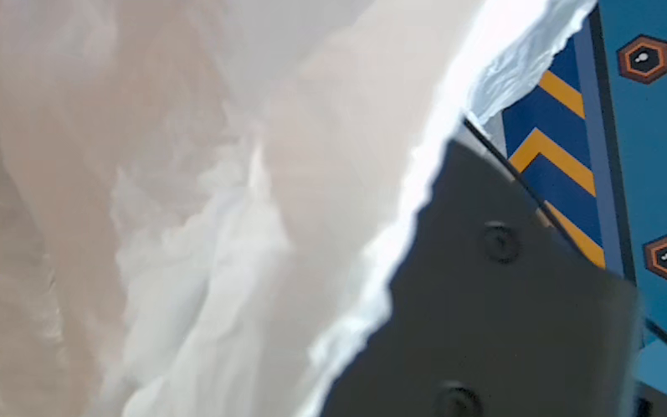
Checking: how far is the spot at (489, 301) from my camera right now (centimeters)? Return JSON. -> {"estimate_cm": 10.7}
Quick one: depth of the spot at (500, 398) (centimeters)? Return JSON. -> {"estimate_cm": 10.3}
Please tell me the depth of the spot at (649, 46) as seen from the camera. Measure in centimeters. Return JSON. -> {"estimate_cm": 69.7}
